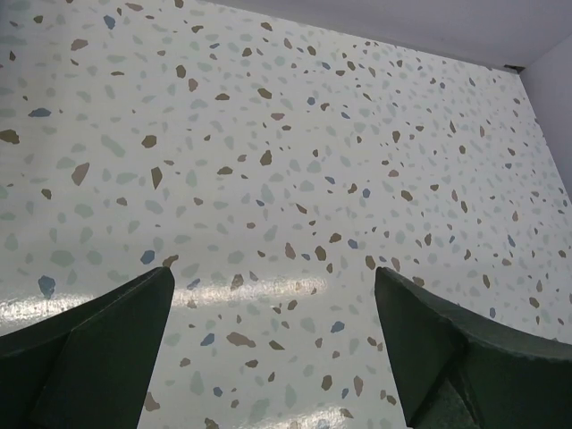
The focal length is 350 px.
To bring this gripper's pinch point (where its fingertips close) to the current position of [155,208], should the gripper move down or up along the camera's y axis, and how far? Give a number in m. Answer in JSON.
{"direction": "up", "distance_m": 0.034}

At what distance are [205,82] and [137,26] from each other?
11.1 centimetres

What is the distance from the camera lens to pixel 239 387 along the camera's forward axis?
34.3cm

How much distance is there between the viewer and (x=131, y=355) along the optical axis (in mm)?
109

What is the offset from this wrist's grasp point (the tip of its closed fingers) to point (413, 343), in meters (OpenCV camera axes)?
(0.044, 0.013, -0.045)

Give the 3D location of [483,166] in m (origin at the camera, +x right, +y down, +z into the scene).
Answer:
(0.336, -0.089, 0.604)

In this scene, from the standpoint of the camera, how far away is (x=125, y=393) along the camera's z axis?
10.5 cm

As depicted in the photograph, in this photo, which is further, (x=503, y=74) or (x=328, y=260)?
(x=503, y=74)

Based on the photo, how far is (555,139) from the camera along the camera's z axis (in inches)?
28.96

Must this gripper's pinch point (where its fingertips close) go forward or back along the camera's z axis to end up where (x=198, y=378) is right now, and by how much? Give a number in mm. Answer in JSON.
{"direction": "forward", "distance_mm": 184}

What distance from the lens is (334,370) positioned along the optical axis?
384 mm

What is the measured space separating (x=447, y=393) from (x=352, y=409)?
0.340 m

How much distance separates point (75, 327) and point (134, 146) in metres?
0.344

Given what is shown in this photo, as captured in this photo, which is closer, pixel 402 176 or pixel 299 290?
pixel 299 290

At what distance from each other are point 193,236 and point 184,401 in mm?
161

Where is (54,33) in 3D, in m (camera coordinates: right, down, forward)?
(-0.273, -0.211, 0.396)

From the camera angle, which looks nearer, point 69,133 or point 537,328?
point 69,133

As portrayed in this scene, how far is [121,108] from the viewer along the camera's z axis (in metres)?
0.396

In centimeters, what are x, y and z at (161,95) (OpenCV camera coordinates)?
(-15.8, -14.8, 42.0)

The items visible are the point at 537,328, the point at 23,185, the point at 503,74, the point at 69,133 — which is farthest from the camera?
the point at 503,74

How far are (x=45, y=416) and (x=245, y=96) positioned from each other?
444 mm

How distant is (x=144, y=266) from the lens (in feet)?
1.141

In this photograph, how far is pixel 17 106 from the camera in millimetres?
355

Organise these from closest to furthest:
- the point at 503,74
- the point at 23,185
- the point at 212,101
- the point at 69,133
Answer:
the point at 23,185
the point at 69,133
the point at 212,101
the point at 503,74

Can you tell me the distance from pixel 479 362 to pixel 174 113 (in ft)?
1.385

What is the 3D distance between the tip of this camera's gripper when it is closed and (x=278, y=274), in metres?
0.253

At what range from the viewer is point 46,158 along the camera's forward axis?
34.8 cm
